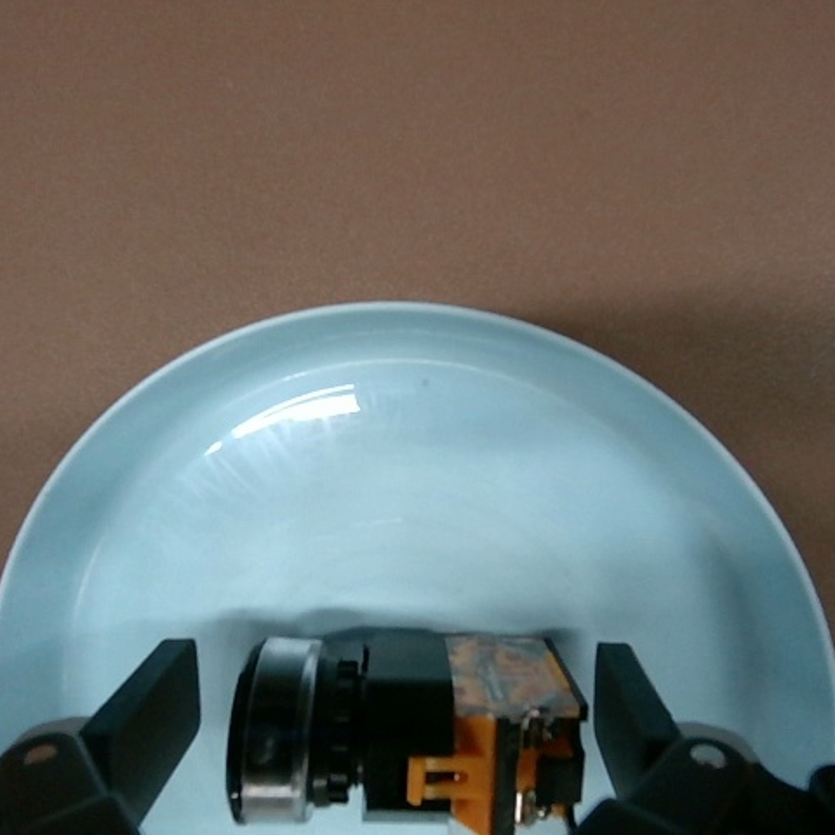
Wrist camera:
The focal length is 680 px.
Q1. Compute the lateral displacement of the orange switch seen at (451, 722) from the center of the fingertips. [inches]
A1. 0.5 in right.

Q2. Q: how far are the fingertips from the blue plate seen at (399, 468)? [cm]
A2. 5.4 cm.

